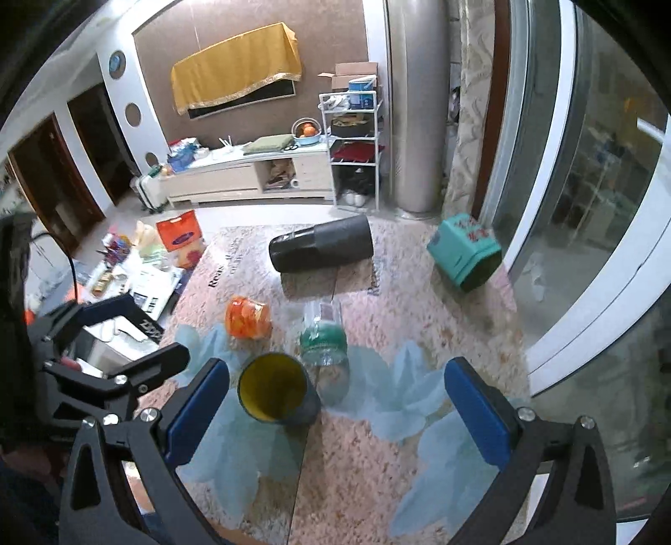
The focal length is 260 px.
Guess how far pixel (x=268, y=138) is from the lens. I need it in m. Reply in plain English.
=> Depth: 1.8 m.
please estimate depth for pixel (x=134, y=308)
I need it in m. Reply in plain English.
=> Its depth is about 0.6 m.
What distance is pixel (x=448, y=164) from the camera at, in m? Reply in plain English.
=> That's 1.5 m.
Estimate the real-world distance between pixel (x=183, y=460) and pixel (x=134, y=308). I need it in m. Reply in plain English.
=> Close to 0.8 m.
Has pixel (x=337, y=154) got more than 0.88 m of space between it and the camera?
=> yes
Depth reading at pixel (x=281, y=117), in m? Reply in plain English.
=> The camera is 1.7 m from pixel (x=281, y=117).
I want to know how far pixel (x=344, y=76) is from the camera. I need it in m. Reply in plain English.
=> Depth: 1.2 m.
